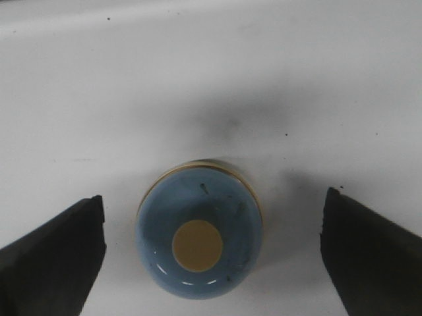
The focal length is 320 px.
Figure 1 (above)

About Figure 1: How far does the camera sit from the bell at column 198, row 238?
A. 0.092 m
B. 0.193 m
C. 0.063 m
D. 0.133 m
D.
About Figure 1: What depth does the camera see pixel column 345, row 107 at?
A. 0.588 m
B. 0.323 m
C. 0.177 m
C.
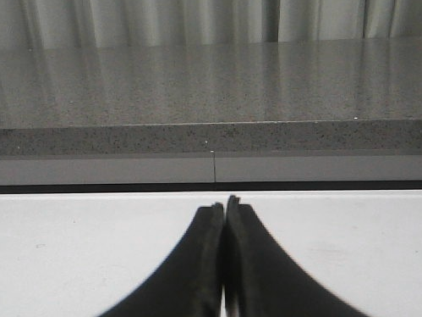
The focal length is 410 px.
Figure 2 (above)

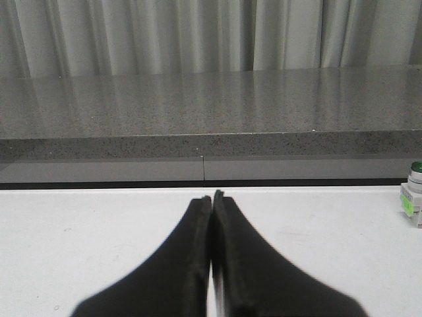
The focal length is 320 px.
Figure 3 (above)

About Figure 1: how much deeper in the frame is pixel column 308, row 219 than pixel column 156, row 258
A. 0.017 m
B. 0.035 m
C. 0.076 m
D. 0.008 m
B.
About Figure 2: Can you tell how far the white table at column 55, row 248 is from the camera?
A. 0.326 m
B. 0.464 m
B.
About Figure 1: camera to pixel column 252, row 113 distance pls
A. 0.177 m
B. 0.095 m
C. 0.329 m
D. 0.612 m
A.
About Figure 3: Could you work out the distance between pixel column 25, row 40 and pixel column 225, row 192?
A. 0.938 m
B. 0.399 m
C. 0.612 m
A.
